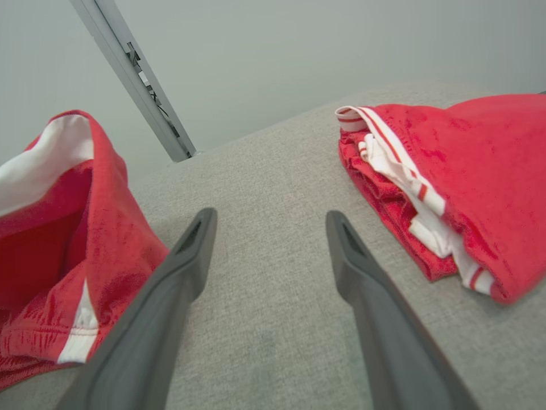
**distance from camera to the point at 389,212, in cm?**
17.9cm.

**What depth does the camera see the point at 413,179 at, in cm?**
14.7cm.

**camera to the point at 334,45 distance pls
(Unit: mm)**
587mm.

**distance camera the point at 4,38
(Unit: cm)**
48.1cm.

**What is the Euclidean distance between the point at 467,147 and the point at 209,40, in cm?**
53.3cm.

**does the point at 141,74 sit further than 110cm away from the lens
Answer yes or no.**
No.

